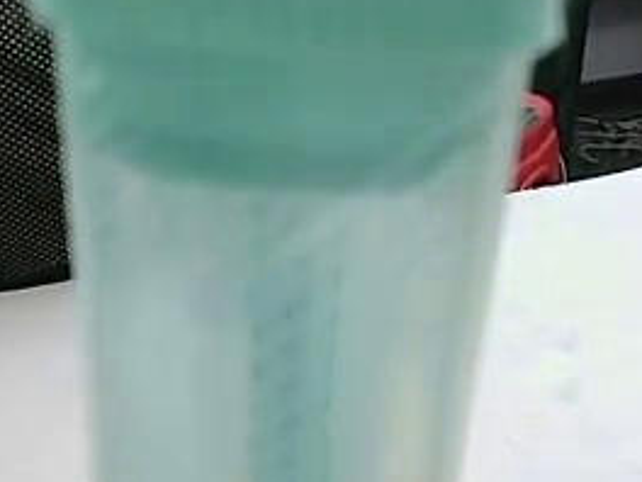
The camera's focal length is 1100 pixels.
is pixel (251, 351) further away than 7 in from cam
nope
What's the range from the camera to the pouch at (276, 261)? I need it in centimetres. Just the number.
8.4
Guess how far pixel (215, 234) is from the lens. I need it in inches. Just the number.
3.3
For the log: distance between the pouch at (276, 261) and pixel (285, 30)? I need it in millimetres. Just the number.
18
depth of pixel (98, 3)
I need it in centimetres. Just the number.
7.6
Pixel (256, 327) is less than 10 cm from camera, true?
yep
